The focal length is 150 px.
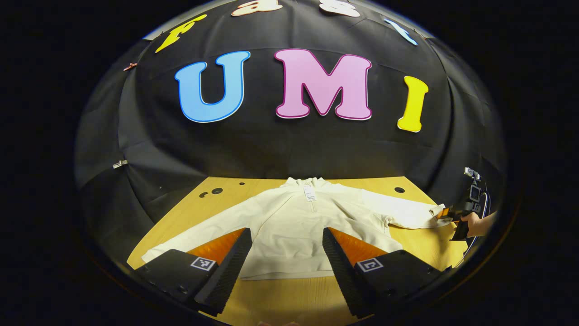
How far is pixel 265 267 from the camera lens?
24.9 cm

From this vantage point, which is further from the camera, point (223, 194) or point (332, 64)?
point (223, 194)

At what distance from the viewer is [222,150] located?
23.12 inches

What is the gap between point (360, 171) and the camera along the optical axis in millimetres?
607

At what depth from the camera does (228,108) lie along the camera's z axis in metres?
0.455

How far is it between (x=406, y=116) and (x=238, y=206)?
0.770 meters

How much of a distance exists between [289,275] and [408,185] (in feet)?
2.244

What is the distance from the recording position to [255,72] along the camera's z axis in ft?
1.244

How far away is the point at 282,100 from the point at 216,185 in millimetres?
525

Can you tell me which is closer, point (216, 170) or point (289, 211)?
point (289, 211)

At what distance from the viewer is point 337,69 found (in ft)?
1.162

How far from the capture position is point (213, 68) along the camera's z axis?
1.168 feet

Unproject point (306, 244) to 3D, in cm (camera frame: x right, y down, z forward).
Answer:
(4.3, 22.4, 31.6)

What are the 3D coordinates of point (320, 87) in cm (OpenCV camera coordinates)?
(10.0, -29.1, 39.7)

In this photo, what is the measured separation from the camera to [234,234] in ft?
0.405

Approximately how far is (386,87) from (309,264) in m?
0.651

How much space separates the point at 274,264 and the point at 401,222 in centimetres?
37.4

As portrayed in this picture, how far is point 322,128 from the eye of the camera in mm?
496

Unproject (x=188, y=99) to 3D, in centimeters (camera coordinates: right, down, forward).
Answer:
(-40.7, -30.7, 42.0)

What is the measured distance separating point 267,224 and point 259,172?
320 mm

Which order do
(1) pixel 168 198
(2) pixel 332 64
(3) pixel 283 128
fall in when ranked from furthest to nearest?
(1) pixel 168 198 → (3) pixel 283 128 → (2) pixel 332 64

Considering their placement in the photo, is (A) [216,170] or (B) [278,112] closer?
(B) [278,112]

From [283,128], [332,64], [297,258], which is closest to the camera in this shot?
[297,258]
